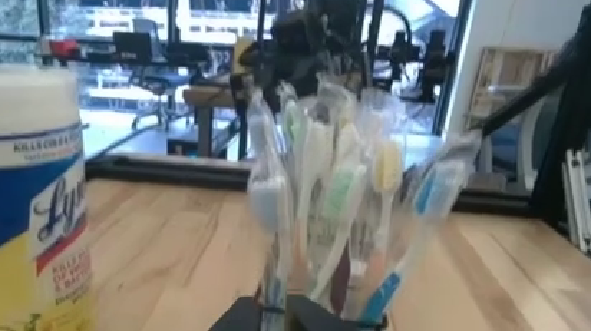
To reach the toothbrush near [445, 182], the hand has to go right.
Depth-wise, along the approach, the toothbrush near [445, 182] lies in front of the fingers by 4.4 inches.
